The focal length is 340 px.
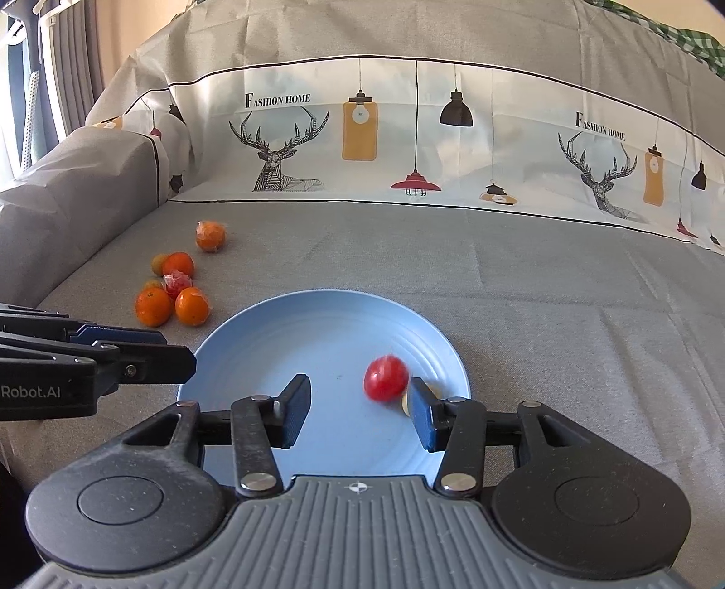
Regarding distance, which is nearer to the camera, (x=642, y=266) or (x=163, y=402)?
(x=163, y=402)

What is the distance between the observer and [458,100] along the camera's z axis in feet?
1.582

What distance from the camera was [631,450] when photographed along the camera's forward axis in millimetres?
175

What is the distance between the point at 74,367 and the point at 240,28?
2.196 feet

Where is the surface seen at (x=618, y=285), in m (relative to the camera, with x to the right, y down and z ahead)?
(0.315, -0.023, 0.324)

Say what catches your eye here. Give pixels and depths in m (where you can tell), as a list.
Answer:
- printed deer cloth (285, 154): 0.558 m
- small yellowish fruit (404, 403)
- grey armrest (68, 204)
- light blue plate (317, 331): 0.279 m
- red wrapped fruit (385, 377): 0.218 m

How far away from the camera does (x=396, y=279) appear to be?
0.342 m

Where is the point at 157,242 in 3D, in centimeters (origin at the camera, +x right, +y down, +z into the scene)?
(-28.7, -8.8, 41.6)

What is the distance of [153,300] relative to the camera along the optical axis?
281 millimetres

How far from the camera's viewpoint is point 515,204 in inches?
18.53

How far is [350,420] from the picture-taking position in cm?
21.9

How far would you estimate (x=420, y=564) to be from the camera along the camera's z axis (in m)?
0.037

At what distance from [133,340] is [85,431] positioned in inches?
5.41

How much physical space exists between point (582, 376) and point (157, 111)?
74.9 centimetres

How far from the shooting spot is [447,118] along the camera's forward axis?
49.9cm

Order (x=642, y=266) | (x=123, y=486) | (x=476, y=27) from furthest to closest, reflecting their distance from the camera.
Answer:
1. (x=476, y=27)
2. (x=642, y=266)
3. (x=123, y=486)

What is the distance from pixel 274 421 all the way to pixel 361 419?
134 millimetres

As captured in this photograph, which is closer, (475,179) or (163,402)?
(163,402)
